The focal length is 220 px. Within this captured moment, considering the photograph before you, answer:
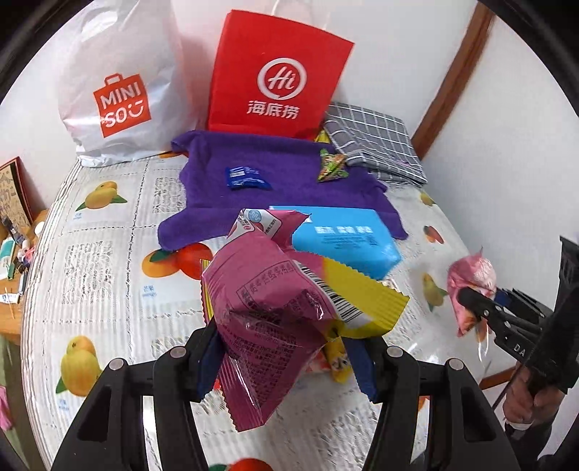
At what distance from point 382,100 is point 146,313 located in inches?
28.88

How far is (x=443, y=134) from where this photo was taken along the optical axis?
21.75 inches

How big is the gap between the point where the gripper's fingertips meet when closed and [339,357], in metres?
0.104

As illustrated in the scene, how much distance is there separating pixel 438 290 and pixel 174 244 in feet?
1.353

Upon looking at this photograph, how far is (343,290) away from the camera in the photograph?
0.086 m

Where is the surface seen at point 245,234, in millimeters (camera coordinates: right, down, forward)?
(-18, -8, 101)

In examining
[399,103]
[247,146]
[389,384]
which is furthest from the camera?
[399,103]

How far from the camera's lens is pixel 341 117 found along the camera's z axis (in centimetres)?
47.7

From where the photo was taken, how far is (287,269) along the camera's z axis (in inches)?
3.33

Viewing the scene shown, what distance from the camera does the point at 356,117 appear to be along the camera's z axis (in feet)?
1.627

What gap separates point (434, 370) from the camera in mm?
62

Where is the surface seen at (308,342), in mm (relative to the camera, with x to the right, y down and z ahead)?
(10, 38, 88)

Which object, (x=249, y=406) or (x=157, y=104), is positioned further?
(x=157, y=104)

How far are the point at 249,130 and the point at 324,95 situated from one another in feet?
0.533

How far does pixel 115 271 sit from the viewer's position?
0.195 m

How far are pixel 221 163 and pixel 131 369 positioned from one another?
34.8 centimetres

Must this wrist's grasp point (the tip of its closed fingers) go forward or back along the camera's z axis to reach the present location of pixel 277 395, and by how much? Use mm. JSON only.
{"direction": "back", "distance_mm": 40}

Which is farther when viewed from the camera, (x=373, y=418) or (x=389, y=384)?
(x=373, y=418)

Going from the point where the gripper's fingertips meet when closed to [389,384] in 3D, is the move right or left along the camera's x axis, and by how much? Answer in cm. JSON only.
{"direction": "right", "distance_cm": 3.6}

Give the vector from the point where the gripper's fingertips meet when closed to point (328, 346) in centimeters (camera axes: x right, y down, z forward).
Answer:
(4.2, 5.7, 6.8)

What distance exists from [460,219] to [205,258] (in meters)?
0.768

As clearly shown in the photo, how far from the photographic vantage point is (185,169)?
11.32 inches

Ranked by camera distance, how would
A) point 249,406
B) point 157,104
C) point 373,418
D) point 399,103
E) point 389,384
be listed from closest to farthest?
point 389,384 → point 249,406 → point 373,418 → point 157,104 → point 399,103

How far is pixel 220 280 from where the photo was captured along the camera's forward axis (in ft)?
0.301

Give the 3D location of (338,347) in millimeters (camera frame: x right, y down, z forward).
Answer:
(51, 92, 196)

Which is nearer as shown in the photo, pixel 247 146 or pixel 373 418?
pixel 373 418

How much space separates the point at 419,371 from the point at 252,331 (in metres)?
0.065
